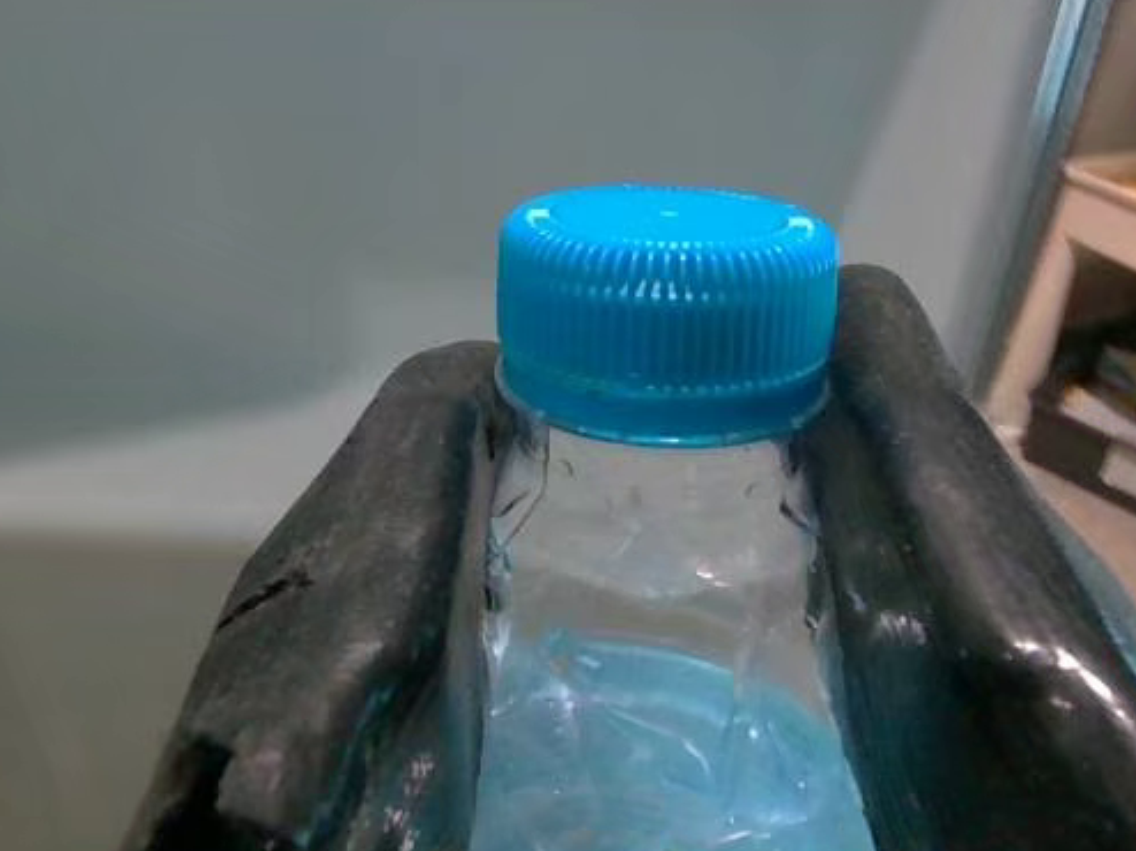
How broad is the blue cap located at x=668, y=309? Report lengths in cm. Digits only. 2.8
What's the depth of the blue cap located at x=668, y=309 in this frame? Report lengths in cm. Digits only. 6.9
